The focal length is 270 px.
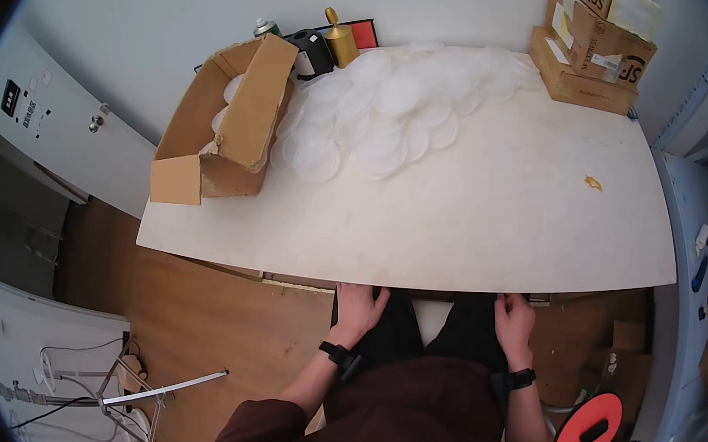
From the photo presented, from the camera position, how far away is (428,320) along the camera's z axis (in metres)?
0.607

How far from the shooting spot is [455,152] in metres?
0.445

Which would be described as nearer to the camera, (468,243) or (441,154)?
(468,243)

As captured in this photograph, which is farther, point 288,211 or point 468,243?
point 288,211

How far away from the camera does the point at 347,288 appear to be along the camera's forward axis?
55.6 cm

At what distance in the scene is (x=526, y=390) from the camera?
1.133 feet

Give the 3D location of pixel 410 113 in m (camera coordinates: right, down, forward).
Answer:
(0.102, -0.198, 0.458)

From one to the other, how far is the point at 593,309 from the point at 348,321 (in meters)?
1.015

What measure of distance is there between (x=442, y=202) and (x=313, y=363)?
0.379 m

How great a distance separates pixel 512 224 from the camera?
388 millimetres

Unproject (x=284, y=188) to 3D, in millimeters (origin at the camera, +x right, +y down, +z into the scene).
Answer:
(-135, -64, 509)

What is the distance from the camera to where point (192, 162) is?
1.204ft

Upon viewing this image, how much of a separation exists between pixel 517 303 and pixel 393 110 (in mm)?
444

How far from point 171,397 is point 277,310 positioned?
46.13 inches

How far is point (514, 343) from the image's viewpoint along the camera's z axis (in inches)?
15.68

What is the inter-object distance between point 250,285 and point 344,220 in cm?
94.9

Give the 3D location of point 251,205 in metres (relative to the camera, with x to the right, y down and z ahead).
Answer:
(-0.206, -0.032, 0.512)

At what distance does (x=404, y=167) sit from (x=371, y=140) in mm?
78

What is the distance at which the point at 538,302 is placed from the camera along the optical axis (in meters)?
0.917

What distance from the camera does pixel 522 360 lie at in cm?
37.8
